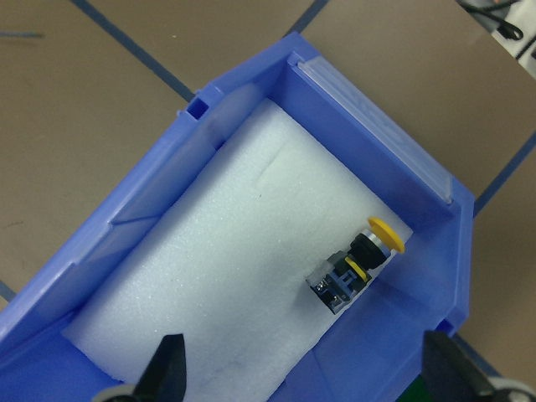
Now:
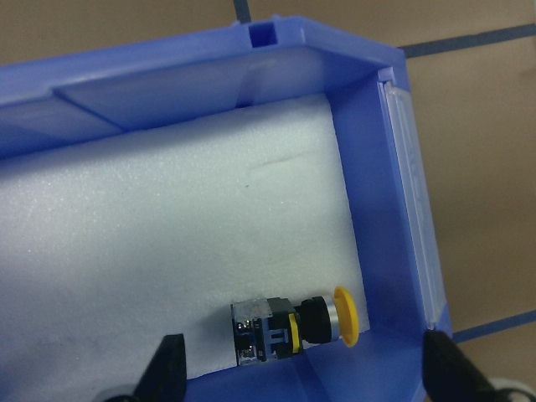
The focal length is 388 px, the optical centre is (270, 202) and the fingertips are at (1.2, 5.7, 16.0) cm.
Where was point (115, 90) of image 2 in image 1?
[142, 198]
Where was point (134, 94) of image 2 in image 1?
[152, 192]
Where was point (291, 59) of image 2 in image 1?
[224, 105]
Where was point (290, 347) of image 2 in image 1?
[361, 279]
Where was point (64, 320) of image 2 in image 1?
[207, 360]
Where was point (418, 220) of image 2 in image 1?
[389, 139]
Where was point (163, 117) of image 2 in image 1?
[177, 190]
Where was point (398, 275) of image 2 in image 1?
[402, 183]
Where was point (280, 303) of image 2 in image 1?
[337, 256]
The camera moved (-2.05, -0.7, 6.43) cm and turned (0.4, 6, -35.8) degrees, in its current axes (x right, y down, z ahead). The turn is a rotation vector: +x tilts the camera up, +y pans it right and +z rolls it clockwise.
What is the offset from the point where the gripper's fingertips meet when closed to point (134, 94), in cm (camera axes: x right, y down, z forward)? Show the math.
Match in image 1: (152, 192)
Lens distortion: small
Without the rotation = (152, 192) rotated by (-0.4, -6, 35.8) degrees = (138, 112)
Disparity in y = 112 - 94 = 18 px
Pixels from centre = 112 - 202 = -90 px
Depth = (focal length × move down - pixels from centre × move ahead) / disparity = (388 × (-0.7) - (-90) × 6.43) / 18 = (-271.6 - (-578.7)) / 18 = 307.1 / 18 = 17.1 cm
Right of the camera = (x - centre x) × depth / focal length = (134 - 270) × 17.1 / 388 = -6.0 cm
Down from the camera = (y - centre y) × depth / focal length = (94 - 202) × 17.1 / 388 = -4.8 cm
From the fingertips = (right, down, depth) - fingertips = (-6.0, -4.8, 17.1) - (1.2, 5.7, 16.0) = (-7.2, -10.5, 1.1) cm
Between the fingers? no
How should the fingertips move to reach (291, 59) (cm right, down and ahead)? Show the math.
Match in image 1: (224, 105)
Lens distortion: small
Without the rotation = (224, 105) rotated by (-0.4, -6, 35.8) degrees = (251, 86)
Disparity in x = 251 - 291 = -40 px
Pixels from centre = 251 - 270 = -19 px
Depth = (focal length × move right - pixels from centre × move ahead) / disparity = (388 × (-2.05) - (-19) × 6.43) / (-40) = (-795.4 - (-122.17)) / (-40) = -673.23 / (-40) = 16.8 cm
Right of the camera = (x - centre x) × depth / focal length = (291 - 270) × 16.8 / 388 = 0.9 cm
Down from the camera = (y - centre y) × depth / focal length = (59 - 202) × 16.8 / 388 = -6.2 cm
From the fingertips = (right, down, depth) - fingertips = (0.9, -6.2, 16.8) - (1.2, 5.7, 16.0) = (-0.3, -11.9, 0.8) cm
Between the fingers? no
